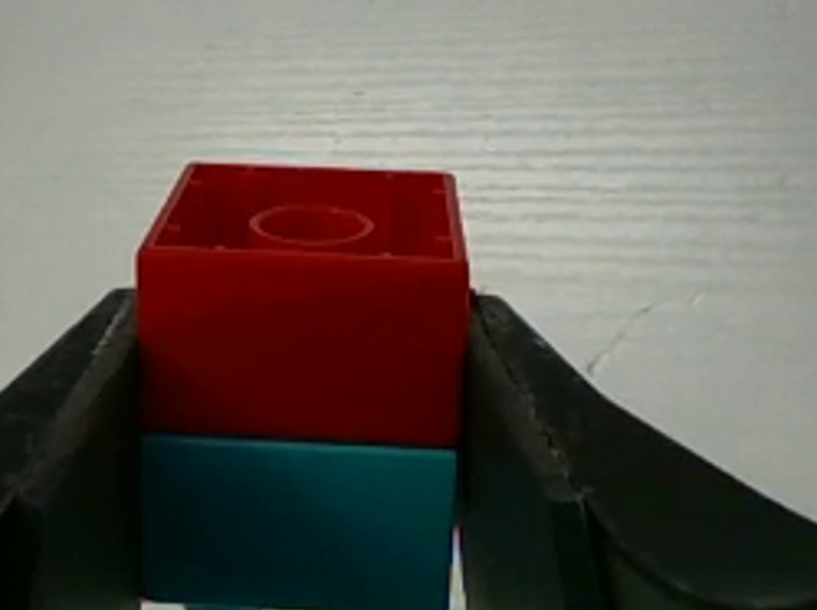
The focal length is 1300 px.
<question>Should the camera pan left to bring the teal brick at column 257, row 523 to the centre of the shot?</question>
<answer>Yes.</answer>
<question>Which side of the image has the teal brick at column 257, row 523 in it, left or right?</question>
<answer>Left.</answer>
